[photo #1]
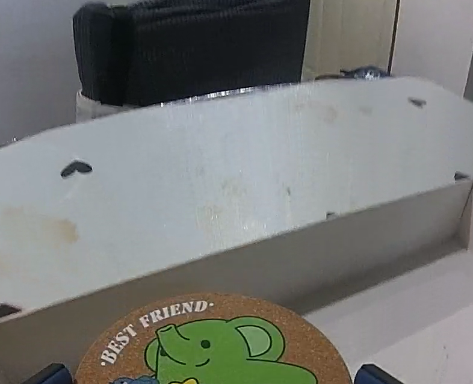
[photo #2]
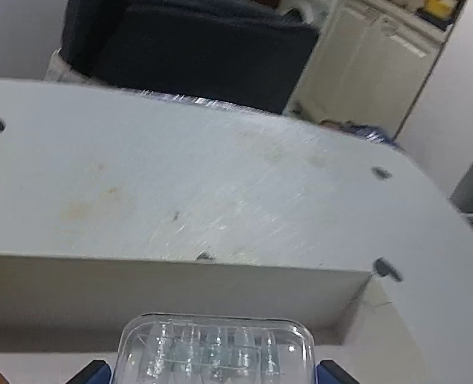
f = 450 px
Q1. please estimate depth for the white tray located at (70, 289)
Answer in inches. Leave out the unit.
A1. 7.4

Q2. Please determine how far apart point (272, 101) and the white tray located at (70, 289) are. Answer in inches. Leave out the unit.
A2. 21.9

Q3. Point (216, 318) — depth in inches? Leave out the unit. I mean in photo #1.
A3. 5.0

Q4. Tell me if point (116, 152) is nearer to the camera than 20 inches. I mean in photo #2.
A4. yes

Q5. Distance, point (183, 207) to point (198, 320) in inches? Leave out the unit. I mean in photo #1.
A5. 7.9

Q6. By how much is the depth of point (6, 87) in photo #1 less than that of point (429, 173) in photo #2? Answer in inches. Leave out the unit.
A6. 31.3

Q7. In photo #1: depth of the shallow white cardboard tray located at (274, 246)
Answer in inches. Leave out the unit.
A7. 8.6

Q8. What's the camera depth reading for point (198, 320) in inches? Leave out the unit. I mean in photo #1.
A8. 4.9

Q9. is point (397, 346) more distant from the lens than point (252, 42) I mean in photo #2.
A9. no

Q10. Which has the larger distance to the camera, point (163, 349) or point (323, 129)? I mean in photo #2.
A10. point (323, 129)

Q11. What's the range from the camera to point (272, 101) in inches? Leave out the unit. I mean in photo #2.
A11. 27.4

